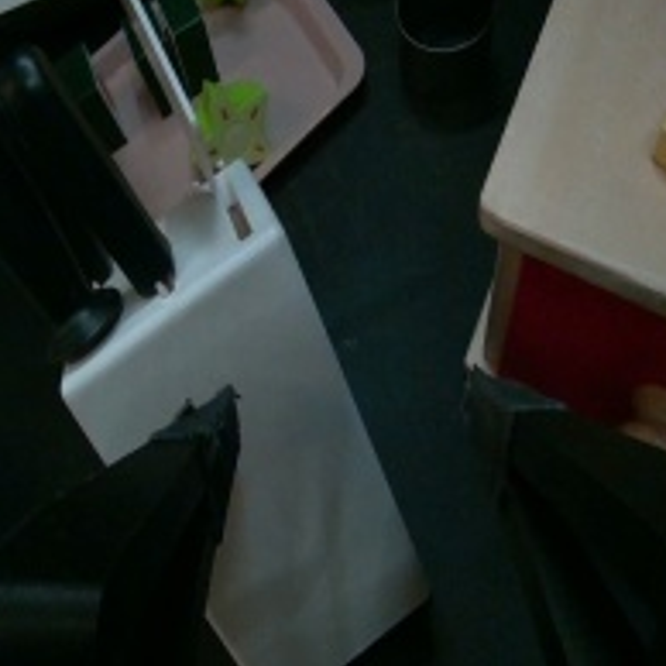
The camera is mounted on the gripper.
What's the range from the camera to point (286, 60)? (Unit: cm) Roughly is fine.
38 centimetres
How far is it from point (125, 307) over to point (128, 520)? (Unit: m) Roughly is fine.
0.08 metres
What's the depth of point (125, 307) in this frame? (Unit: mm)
158 millimetres
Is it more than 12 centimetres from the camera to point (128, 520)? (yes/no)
no
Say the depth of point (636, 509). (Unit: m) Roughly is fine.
0.08 metres
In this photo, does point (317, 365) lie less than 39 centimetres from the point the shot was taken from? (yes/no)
yes
